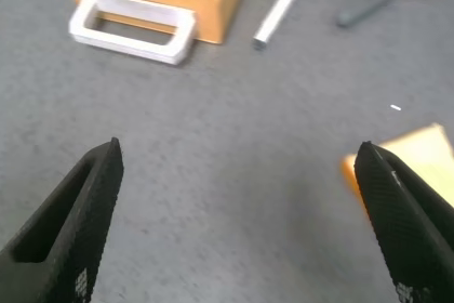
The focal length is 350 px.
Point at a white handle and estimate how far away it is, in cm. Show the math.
Location: (97, 2)
Edges: (126, 53), (138, 0)
Apparent span = √((138 - 126)² + (53 - 0)²) = 54 px
Real span ≈ 6.4 cm
Depth = focal length × real span / apparent span = 350 × 6.4 / 54 = 41.5 cm
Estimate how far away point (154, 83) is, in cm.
42.9
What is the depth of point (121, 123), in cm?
41.5
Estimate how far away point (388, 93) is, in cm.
39.7
